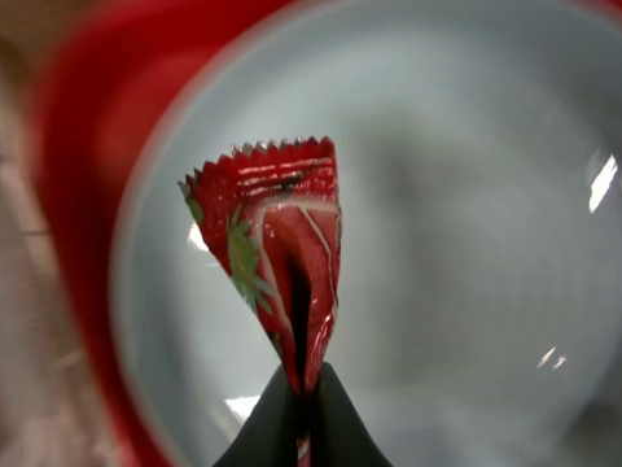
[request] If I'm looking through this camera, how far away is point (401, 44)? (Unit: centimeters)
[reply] 11.8
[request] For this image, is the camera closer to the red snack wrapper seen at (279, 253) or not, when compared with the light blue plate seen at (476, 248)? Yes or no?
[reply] Yes.
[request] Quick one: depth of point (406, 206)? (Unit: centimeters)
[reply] 12.9
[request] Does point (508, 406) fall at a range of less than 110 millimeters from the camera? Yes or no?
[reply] No.
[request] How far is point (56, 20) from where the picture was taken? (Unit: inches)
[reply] 4.6
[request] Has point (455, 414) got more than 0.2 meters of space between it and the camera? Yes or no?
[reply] No.
